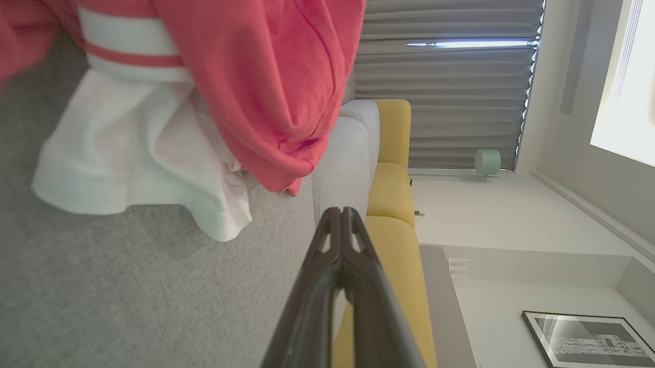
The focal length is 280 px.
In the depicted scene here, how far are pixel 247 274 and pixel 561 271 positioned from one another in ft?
7.877

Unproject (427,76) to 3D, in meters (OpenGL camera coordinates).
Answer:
(1.176, 1.269, -3.312)

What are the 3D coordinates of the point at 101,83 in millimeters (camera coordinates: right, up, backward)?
(-66, 29, -84)

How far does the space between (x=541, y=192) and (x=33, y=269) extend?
3.536 meters

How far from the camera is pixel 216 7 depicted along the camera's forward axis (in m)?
0.074

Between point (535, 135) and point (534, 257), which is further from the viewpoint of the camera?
point (535, 135)

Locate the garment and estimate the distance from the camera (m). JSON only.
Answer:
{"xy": [211, 59], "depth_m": 0.080}

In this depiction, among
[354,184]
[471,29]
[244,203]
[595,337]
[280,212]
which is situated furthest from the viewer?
[471,29]

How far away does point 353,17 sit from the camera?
0.143 m

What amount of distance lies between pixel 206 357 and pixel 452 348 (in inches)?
54.32

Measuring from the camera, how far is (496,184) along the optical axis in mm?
3050

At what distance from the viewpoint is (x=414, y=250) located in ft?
4.811

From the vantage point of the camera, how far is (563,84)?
2919mm

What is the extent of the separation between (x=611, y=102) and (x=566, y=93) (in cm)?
71.4

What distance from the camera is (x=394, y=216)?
1793 millimetres

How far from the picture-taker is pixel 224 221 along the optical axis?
0.470 feet

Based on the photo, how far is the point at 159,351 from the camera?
0.140 meters

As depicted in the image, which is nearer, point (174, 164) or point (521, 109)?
point (174, 164)
